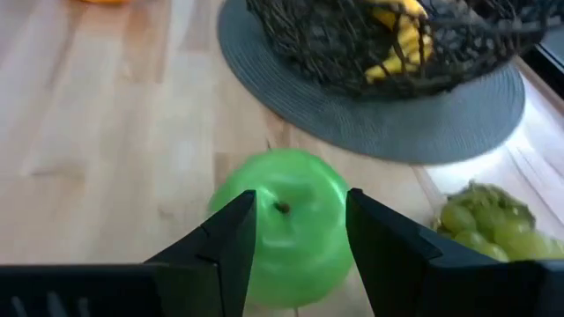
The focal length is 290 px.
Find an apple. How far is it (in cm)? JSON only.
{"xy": [282, 225], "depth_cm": 12.9}
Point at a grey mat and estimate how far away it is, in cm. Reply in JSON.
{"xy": [371, 114], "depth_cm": 27.2}
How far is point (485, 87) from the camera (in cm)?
32.6
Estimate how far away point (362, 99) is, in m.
0.272
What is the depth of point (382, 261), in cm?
7.6
